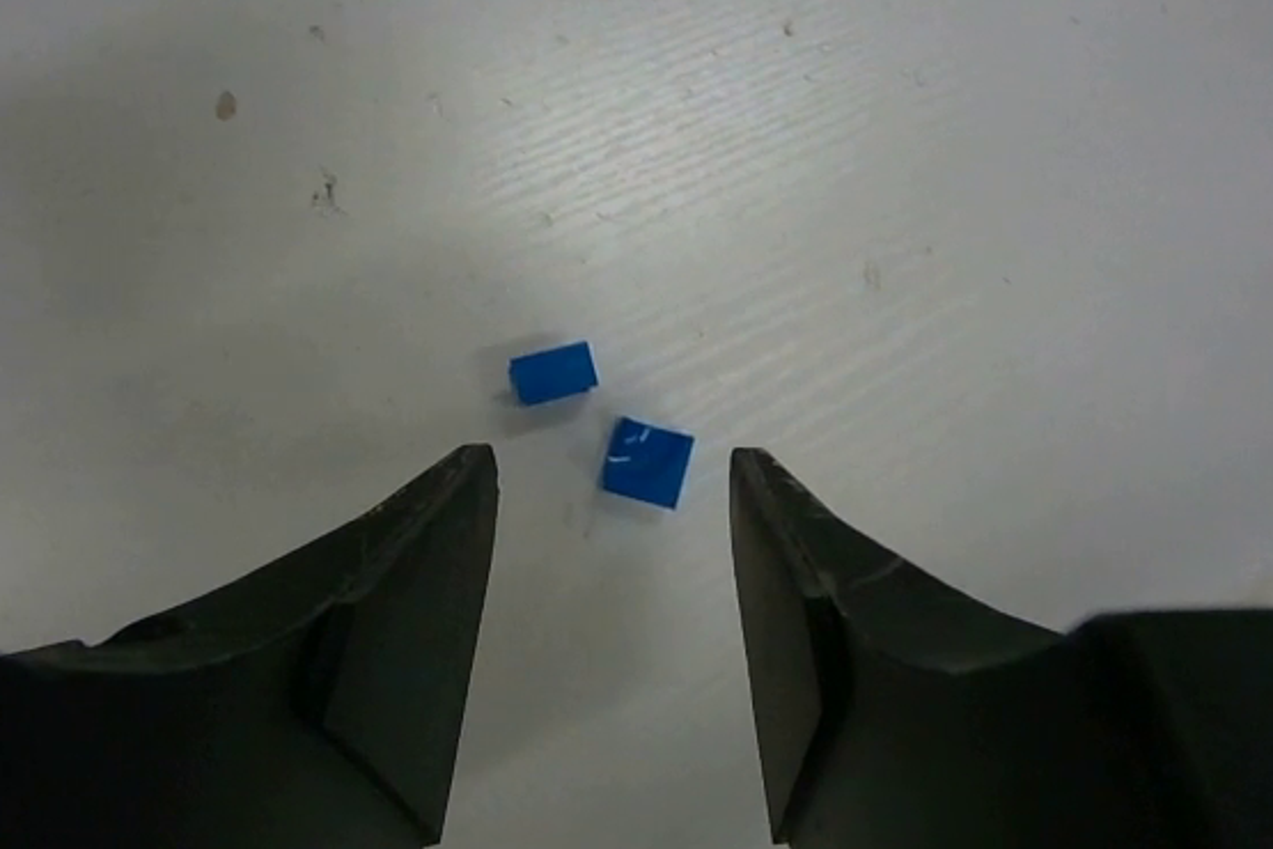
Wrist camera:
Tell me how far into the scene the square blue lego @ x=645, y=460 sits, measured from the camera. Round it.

19 centimeters

